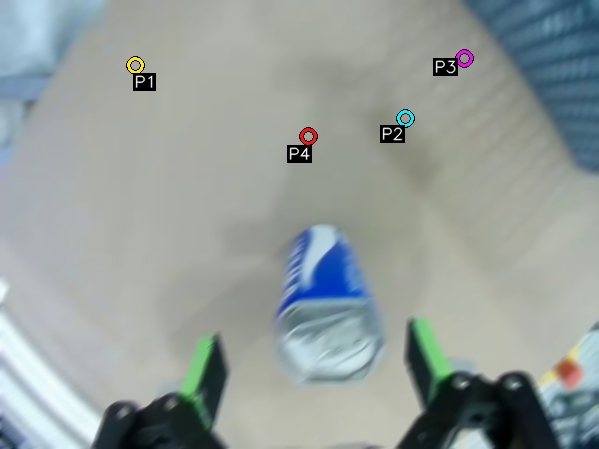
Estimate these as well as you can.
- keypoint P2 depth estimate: 24.5 cm
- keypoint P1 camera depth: 23.2 cm
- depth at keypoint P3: 22.8 cm
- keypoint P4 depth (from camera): 25.0 cm
